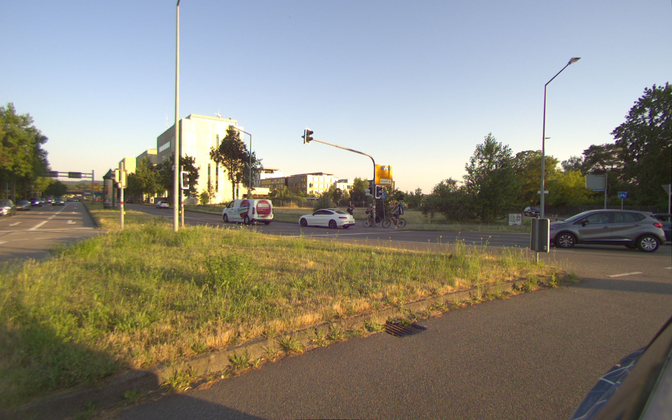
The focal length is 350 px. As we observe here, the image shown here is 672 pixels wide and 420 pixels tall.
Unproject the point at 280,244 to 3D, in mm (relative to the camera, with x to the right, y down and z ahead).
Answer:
(-1515, 1096, 10300)

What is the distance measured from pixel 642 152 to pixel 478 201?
1695 inches

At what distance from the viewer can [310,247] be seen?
9907 mm

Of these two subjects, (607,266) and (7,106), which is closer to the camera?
(607,266)

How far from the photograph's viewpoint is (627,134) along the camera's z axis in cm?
5591

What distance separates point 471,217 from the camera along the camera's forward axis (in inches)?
1277

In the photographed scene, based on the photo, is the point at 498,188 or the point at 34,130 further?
the point at 34,130

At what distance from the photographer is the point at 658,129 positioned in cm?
5205

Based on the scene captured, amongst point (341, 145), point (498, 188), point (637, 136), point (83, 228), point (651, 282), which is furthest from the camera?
point (637, 136)

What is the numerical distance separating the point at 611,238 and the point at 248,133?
36041 mm

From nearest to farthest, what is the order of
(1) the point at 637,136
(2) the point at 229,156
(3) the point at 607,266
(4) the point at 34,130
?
(3) the point at 607,266 < (2) the point at 229,156 < (4) the point at 34,130 < (1) the point at 637,136

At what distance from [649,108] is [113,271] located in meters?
71.5

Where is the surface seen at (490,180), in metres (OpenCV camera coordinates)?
(14.52, -2.29, 31.74)

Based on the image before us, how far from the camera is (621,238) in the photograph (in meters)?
13.2

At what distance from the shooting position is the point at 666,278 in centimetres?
755

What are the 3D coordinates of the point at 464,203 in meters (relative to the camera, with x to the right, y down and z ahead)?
(12.21, -0.18, 31.90)

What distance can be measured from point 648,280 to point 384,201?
26.5 meters

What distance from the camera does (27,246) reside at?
38.4 ft

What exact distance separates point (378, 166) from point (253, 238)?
15.8m

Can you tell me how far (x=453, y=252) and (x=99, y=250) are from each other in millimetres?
8978

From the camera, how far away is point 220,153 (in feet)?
141

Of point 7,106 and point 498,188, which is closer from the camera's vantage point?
point 498,188

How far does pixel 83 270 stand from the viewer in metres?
6.26
